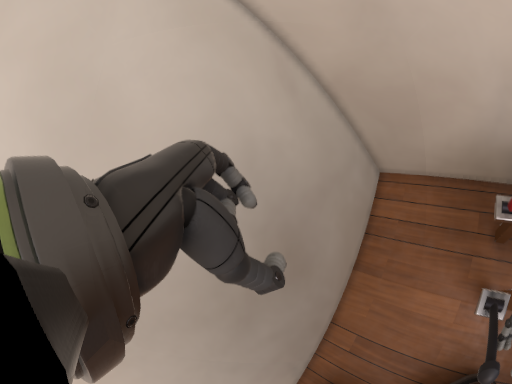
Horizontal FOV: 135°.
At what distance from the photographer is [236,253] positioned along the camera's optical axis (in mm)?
88

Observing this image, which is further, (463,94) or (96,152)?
(463,94)

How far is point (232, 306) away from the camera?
485 mm

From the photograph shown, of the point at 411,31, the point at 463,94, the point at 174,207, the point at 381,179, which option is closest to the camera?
the point at 174,207

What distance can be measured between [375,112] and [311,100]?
23.3 cm

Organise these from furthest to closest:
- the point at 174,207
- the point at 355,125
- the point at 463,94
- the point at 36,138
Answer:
the point at 355,125 > the point at 463,94 > the point at 36,138 > the point at 174,207

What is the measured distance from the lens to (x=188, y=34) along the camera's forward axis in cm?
34.6

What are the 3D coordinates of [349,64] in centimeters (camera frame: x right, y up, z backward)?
(25.3, 34.6, -48.2)

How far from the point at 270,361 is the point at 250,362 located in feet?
0.361

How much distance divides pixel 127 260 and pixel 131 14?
464 mm

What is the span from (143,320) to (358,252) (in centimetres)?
89.9

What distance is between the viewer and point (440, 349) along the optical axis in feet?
1.467

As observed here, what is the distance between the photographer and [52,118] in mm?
224

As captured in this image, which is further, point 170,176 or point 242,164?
point 242,164

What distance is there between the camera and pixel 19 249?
2.0 centimetres

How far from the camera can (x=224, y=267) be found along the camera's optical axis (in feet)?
0.284

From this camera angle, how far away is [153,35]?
304 mm

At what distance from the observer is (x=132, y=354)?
1.073 ft

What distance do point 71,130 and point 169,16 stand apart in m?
0.289

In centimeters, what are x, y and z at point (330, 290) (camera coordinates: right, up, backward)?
(30.2, -39.9, -78.4)

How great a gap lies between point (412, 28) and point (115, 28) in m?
0.593

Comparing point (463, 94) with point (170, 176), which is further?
point (463, 94)

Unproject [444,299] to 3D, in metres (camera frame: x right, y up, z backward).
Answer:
(0.721, -0.411, -0.535)
